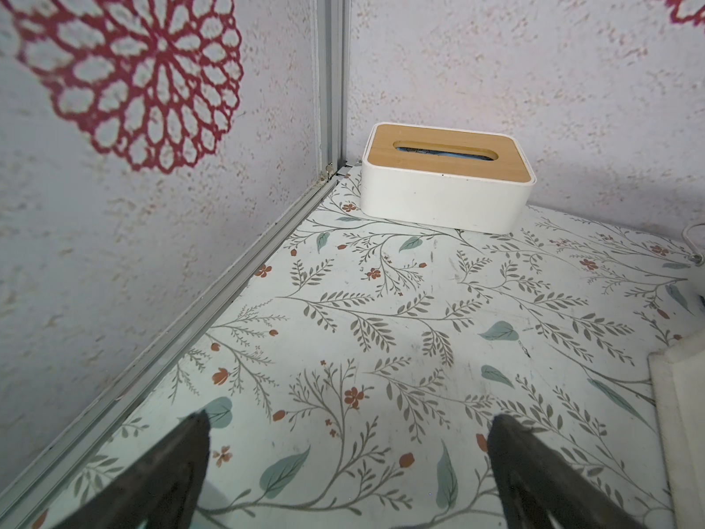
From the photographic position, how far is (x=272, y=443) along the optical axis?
18.3 cm

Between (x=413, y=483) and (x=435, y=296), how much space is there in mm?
136

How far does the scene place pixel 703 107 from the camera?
0.943ft

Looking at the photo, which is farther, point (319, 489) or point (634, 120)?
point (634, 120)

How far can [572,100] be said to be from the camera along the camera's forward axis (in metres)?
0.32

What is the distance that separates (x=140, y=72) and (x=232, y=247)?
0.17 metres

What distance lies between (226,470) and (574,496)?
0.580ft

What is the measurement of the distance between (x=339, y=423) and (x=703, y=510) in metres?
0.20

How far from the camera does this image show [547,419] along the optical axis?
192 mm

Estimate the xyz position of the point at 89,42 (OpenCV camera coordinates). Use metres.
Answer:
(-0.161, -0.128, 0.180)

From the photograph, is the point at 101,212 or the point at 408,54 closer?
the point at 101,212

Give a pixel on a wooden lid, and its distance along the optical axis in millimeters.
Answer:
(441, 164), 313 millimeters

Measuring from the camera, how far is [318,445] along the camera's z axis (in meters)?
0.18

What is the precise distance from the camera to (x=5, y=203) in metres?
0.17

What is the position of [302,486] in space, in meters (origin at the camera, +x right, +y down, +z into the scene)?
(-0.028, 0.118, 0.168)

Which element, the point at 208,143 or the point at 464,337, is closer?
the point at 464,337

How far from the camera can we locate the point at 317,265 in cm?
28.9

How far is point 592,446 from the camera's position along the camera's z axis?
0.18m
